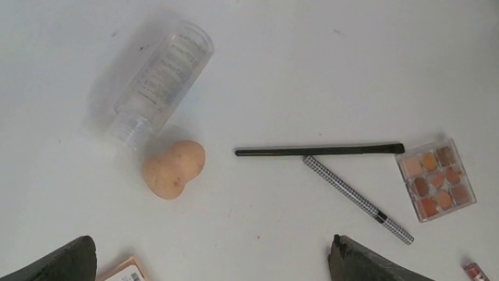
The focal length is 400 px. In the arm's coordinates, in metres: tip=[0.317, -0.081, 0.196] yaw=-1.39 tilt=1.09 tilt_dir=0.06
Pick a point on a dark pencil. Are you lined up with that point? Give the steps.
Dark pencil: at (389, 149)
Going straight down, the gripper lands at: (161, 262)
Offset right in the picture: about 0.217 m
Offset up in the picture: about 0.110 m
Picture right, in the arm's axes = (cos(yaw), sin(yaw)) = (cos(-1.39), sin(-1.39)) = (0.180, -0.984)
Picture up, in the arm's axes = (-sin(yaw), cos(yaw)) = (0.984, 0.180)
Move = offset right * picture right + offset up * picture up = 0.217 * (0.180, -0.984) + 0.110 * (0.984, 0.180) = (0.147, -0.194) m
Target = tip + move = (0.317, -0.081) + (0.147, -0.194) = (0.464, -0.275) m
Length of the move = sqrt(0.147^2 + (-0.194)^2) = 0.243 m
Lined up (within 0.02 m)? 0.243 >= 0.02, so no
